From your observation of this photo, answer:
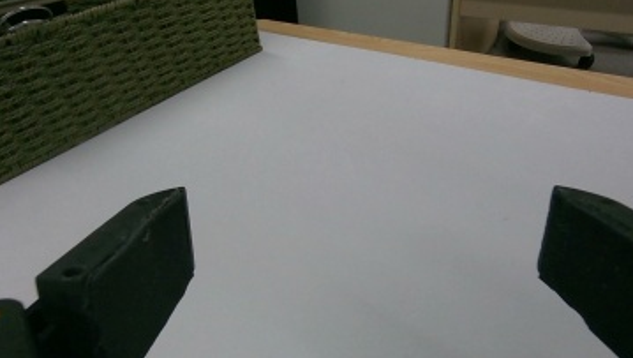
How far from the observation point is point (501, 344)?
0.657 ft

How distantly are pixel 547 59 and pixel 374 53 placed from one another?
60.92 inches

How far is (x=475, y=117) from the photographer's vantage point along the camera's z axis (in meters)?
0.369

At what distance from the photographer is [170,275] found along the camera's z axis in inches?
3.29

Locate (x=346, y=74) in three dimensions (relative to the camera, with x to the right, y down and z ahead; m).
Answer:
(0.038, -0.130, 0.476)

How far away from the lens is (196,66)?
1.632 feet

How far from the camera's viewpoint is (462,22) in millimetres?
1470

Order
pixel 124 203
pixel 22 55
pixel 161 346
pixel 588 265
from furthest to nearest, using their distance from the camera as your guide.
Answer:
pixel 22 55
pixel 124 203
pixel 161 346
pixel 588 265

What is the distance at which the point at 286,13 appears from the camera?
1.633 metres

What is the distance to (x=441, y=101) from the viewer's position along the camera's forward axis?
0.399 meters

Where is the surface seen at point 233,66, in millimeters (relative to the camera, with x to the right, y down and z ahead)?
(-116, -159, 542)

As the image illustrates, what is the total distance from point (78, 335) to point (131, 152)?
37.0 cm

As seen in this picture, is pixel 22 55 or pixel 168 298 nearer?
pixel 168 298

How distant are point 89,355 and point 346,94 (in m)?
0.400

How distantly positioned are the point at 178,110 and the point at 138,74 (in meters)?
0.058

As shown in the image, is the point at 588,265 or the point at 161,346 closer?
the point at 588,265

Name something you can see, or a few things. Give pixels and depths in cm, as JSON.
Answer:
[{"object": "white table", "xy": [381, 152], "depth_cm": 34.4}]

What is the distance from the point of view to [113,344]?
0.216 feet
